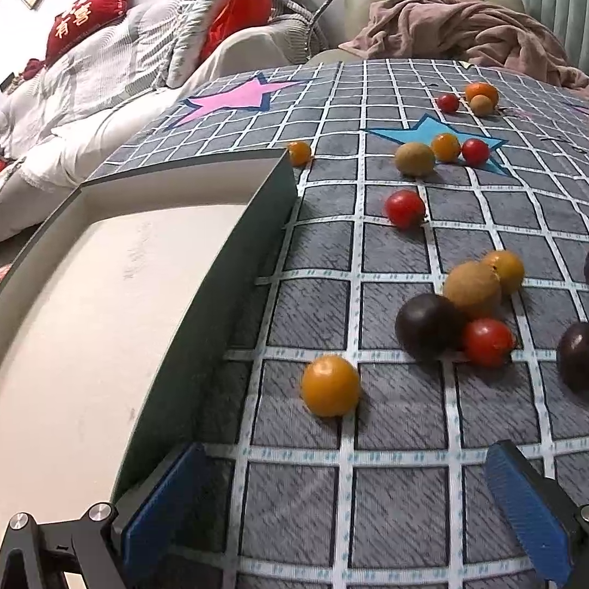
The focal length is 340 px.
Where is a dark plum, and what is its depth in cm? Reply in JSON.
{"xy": [427, 325], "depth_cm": 12.0}
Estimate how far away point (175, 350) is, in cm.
10.3
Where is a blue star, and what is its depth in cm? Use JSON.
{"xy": [418, 133], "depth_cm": 24.7}
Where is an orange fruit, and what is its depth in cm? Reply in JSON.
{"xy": [330, 385], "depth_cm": 11.4}
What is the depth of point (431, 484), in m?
0.108
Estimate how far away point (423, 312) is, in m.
0.121
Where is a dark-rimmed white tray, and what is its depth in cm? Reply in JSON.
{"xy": [254, 245], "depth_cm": 15.2}
